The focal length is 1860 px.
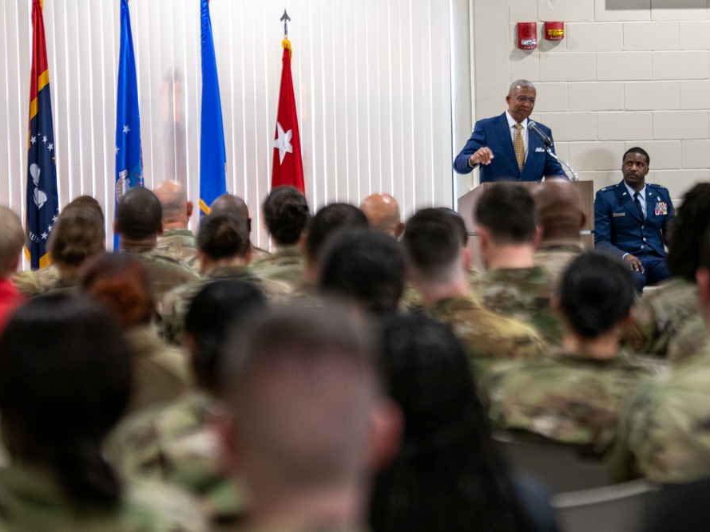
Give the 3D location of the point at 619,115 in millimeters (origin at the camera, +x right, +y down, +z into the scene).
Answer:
(2089, -1193, 14727)

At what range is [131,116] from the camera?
536 inches

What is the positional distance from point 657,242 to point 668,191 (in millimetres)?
838

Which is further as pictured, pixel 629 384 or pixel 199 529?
pixel 629 384

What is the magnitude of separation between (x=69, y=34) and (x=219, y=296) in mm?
11208

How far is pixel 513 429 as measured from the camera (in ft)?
11.8

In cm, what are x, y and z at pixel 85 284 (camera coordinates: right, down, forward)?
(-59, 4, 407)

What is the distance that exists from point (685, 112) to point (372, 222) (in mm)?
6995

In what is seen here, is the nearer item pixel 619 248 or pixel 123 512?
pixel 123 512

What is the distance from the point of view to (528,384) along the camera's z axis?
3.65 meters

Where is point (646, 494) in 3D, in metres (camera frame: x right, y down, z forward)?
(0.42, 0.33, 2.71)

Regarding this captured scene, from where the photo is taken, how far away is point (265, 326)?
1673 mm

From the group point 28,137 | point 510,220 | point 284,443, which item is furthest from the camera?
point 28,137

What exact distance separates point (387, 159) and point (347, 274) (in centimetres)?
1099

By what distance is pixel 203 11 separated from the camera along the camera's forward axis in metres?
13.9

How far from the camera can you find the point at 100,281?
13.3 ft

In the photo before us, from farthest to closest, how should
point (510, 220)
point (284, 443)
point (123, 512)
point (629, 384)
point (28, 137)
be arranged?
point (28, 137)
point (510, 220)
point (629, 384)
point (123, 512)
point (284, 443)

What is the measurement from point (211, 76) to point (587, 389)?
412 inches

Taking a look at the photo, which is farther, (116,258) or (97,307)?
(116,258)

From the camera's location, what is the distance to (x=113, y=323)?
2.25 m

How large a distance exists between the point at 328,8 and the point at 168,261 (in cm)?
828

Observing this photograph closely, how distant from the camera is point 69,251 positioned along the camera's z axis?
19.6 feet

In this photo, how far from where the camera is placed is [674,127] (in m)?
14.8
